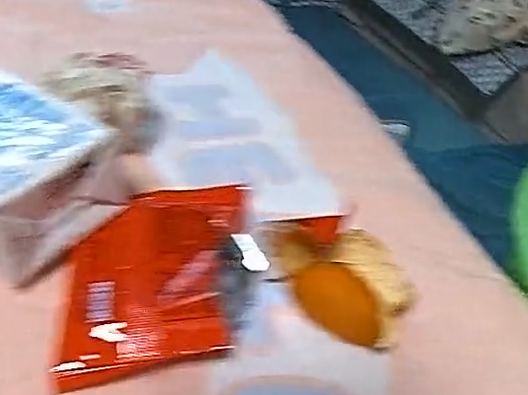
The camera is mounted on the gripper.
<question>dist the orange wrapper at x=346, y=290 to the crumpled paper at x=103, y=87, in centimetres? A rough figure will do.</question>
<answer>15 centimetres</answer>
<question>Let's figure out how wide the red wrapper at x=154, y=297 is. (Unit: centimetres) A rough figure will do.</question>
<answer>7 centimetres</answer>
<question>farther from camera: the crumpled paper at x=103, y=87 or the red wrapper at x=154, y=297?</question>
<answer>the crumpled paper</answer>
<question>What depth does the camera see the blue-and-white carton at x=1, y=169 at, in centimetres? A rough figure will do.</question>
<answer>21 centimetres</answer>
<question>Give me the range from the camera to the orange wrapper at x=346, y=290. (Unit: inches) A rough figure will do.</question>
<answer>9 inches</answer>
